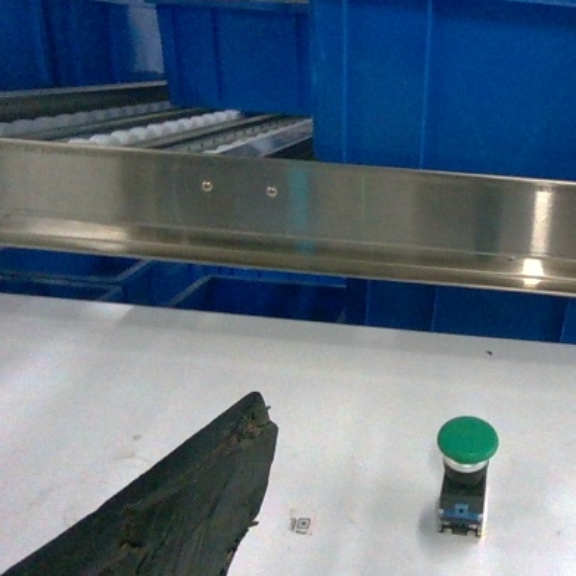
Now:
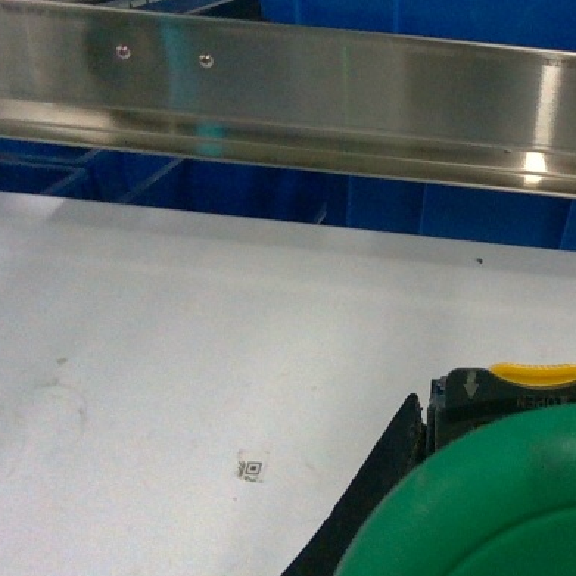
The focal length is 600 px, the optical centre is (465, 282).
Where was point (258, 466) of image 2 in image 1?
[307, 521]
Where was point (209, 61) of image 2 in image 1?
[274, 191]
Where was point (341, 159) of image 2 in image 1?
[374, 267]
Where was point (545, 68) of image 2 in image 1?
[539, 193]
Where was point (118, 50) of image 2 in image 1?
[202, 184]
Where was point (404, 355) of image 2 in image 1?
[428, 430]
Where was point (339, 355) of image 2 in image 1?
[372, 430]
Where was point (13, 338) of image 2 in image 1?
[95, 419]
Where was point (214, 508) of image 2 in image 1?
[272, 556]
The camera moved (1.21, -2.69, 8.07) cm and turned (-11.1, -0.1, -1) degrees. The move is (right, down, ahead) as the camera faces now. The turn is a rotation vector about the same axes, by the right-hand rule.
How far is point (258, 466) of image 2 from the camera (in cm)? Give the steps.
Same point in image 1: (307, 521)
Lens distortion: small
Corrected for the turn = (307, 521) rotated by (11.1, 0.1, 1) degrees = (314, 392)
Disparity in y = 392 - 466 = -74 px
Pixels from centre = 392 - 282 = 110 px
Depth = (focal length * move down - pixels from centre * move ahead) / disparity = (600 * (-2.69) - 110 * 8.07) / (-74) = (-1614 - 887.7) / (-74) = -2501.7 / (-74) = 33.8 cm
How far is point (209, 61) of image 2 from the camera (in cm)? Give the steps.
Same point in image 1: (274, 191)
Lens distortion: small
Corrected for the turn = (274, 191) rotated by (11.1, 0.1, 1) degrees = (268, 63)
Disparity in x = 268 - 209 = 59 px
Pixels from centre = 268 - 465 = -197 px
Depth = (focal length * move right - pixels from centre * move ahead) / disparity = (600 * 1.21 - (-197) * 8.07) / 59 = (726 - (-1589.79)) / 59 = 2315.79 / 59 = 39.3 cm
